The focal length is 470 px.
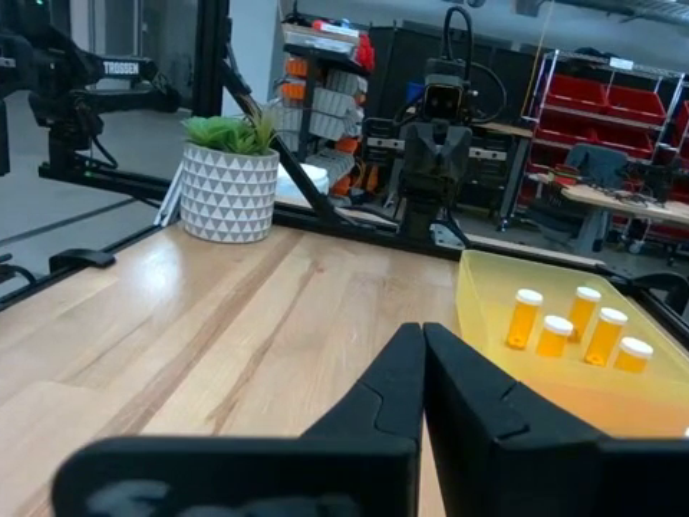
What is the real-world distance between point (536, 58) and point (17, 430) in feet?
14.26

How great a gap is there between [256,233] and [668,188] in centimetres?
292.3

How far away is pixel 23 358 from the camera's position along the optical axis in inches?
14.41

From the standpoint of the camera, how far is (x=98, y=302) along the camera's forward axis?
462mm

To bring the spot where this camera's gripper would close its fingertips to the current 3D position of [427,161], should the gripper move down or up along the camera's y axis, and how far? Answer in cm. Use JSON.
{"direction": "up", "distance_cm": 13.2}

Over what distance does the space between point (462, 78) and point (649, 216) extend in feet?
7.12

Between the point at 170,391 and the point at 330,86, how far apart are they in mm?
2760

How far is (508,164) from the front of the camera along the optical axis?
1.879 ft

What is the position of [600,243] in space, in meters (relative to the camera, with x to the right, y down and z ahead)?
(1.782, -0.105, 3.117)

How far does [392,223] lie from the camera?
80.3cm

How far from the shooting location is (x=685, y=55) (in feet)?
12.52

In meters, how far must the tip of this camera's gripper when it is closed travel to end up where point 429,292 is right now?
0.52

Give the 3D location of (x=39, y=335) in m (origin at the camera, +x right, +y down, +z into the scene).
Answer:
(-0.250, 0.063, 0.396)

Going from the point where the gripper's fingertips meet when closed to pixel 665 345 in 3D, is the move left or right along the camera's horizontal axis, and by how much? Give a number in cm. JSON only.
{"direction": "right", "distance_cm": 29.1}

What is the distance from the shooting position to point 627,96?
3663 mm

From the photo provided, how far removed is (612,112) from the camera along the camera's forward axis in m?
3.62

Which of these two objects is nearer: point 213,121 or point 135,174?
point 213,121

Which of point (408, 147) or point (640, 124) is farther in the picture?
point (640, 124)

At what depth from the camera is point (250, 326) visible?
0.46 metres

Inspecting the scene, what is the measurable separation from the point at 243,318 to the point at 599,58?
436.6 centimetres

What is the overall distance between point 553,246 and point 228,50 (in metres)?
2.93

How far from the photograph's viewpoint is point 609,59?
3.75m

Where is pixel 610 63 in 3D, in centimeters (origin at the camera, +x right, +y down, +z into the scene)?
(223.8, -163.5, 375.6)

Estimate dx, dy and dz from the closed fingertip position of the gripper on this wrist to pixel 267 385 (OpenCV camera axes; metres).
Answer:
(-0.079, 0.083, 0.271)

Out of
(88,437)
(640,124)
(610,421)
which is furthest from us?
(640,124)

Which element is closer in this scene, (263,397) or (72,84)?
(263,397)

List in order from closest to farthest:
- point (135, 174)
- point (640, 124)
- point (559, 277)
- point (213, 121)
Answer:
point (559, 277) < point (213, 121) < point (135, 174) < point (640, 124)
